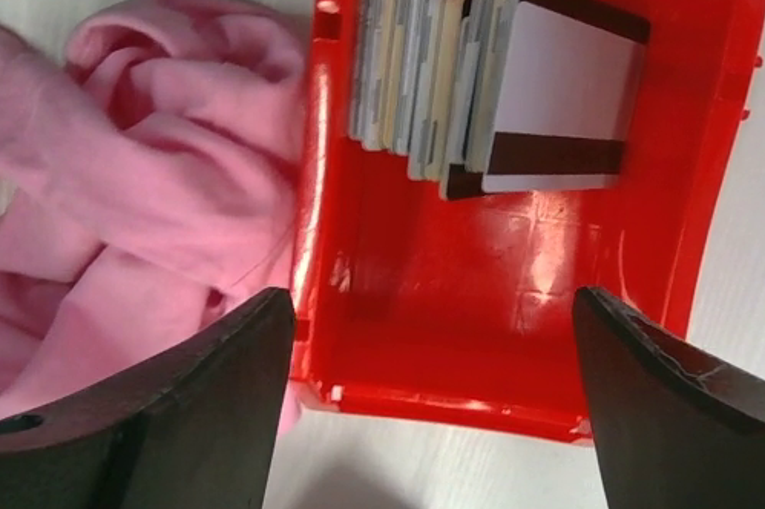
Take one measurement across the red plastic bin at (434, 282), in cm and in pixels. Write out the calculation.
Real span ≈ 12.3 cm
Opposite edges: (305, 143), (714, 206)
Span in the image = √((714 − 305)² + (206 − 143)²) = 414 px
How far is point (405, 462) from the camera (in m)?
0.301
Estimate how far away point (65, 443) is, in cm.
6.4
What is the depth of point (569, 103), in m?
0.215
